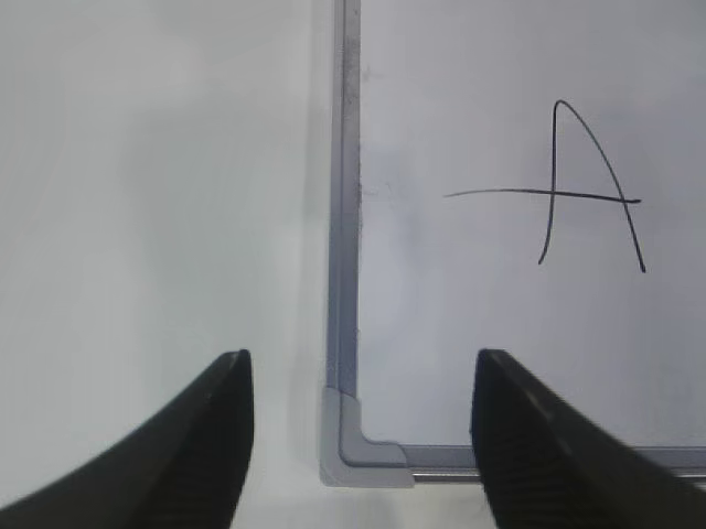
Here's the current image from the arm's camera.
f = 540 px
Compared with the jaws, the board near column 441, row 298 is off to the right.
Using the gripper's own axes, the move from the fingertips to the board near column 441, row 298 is 0.046 m right, 0.063 m down and 0.173 m forward.
